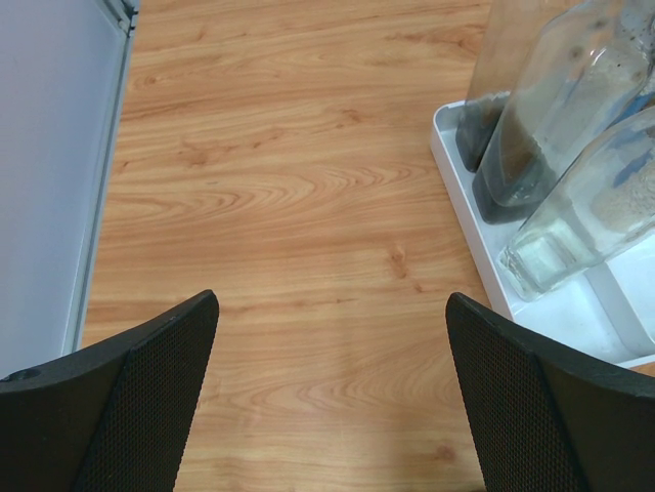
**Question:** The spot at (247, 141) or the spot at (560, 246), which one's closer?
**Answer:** The spot at (560, 246).

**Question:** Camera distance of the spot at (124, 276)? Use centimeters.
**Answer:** Approx. 41.7 cm.

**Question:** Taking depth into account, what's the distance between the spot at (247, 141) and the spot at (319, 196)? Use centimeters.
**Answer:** Approx. 11.3 cm.

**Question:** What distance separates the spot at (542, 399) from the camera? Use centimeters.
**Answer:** Approx. 8.2 cm.

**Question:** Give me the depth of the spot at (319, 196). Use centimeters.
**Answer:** Approx. 42.2 cm.

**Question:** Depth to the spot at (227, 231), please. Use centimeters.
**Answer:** Approx. 42.1 cm.

